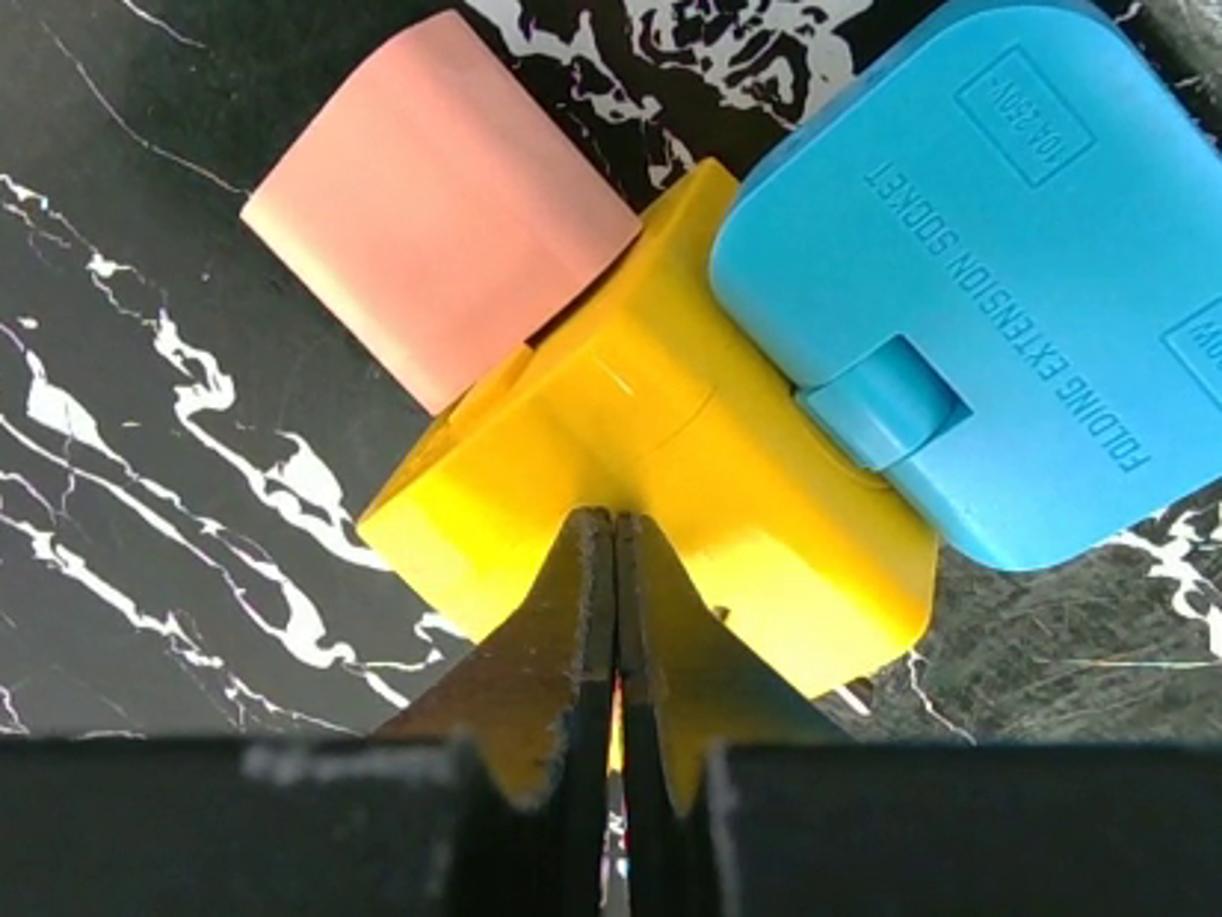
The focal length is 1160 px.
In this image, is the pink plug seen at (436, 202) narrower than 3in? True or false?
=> true
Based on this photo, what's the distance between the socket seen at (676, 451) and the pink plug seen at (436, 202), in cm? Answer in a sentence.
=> The socket seen at (676, 451) and the pink plug seen at (436, 202) sit about 4.8cm from each other.
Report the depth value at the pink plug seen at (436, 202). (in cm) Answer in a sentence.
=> From the viewpoint of this photo, the pink plug seen at (436, 202) is 15.7cm away.
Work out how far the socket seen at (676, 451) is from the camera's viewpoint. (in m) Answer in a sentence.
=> From where the picture was taken, the socket seen at (676, 451) is about 0.142m away.
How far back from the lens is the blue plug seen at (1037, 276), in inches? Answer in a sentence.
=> The blue plug seen at (1037, 276) has a depth from the camera of 5.3in.
